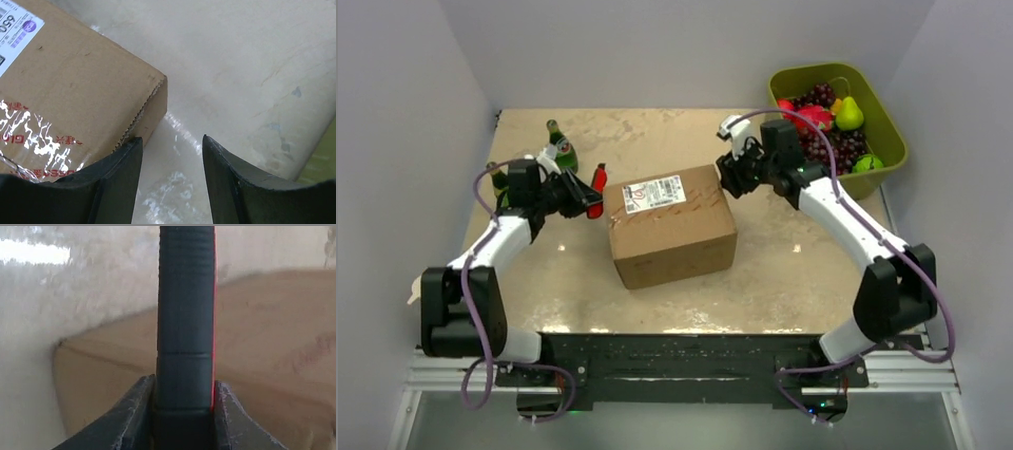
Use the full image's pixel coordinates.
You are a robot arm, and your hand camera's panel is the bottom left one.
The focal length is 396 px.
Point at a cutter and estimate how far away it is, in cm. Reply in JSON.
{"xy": [186, 267], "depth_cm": 11.7}
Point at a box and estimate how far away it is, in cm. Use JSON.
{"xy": [321, 359], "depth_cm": 16.6}
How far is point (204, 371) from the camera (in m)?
0.11
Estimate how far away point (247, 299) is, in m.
0.29
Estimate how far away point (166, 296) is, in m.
0.12
